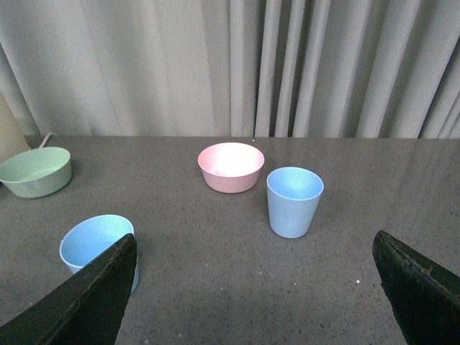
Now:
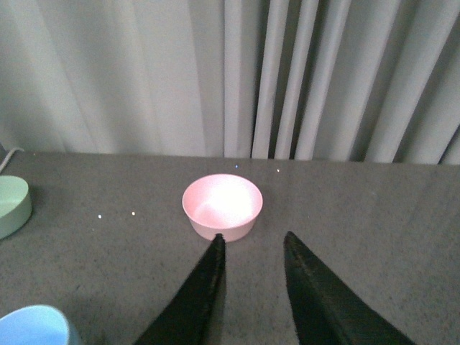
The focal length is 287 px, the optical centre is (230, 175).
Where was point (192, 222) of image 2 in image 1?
[206, 177]
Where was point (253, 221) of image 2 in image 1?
[257, 175]
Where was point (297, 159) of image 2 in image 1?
[294, 136]
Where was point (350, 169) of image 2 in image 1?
[340, 143]
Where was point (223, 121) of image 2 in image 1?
[230, 103]
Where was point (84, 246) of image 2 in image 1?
[117, 198]
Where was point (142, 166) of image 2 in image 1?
[160, 144]
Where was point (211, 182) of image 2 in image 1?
[221, 147]
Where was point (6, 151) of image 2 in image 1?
[42, 135]
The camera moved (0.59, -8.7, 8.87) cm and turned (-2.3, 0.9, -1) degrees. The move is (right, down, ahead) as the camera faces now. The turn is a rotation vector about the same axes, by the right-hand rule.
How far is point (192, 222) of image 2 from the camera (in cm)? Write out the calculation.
Same point in image 1: (206, 177)
Lens distortion: small
With the camera's turn undone = (206, 177) rotated by (2.3, -0.9, 1) degrees = (202, 165)
Shift in y = 165 − 222 = -57 px
Pixels from centre = 165 − 175 = -10 px
Depth = (focal length × move down − pixels from centre × move ahead) / shift = (287 × (-8.7) − (-10) × 8.87) / (-57) = (-2496.9 − (-88.7)) / (-57) = -2408.2 / (-57) = 42.2 cm
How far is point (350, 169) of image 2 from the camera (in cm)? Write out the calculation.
Same point in image 1: (340, 143)
Lens distortion: small
With the camera's turn undone = (340, 143) rotated by (2.3, -0.9, 1) degrees = (336, 133)
Shift in y = 133 − 169 = -36 px
Pixels from centre = 133 − 175 = -42 px
Depth = (focal length × move down − pixels from centre × move ahead) / shift = (287 × (-8.7) − (-42) × 8.87) / (-36) = (-2496.9 − (-372.54)) / (-36) = -2124.36 / (-36) = 59.0 cm
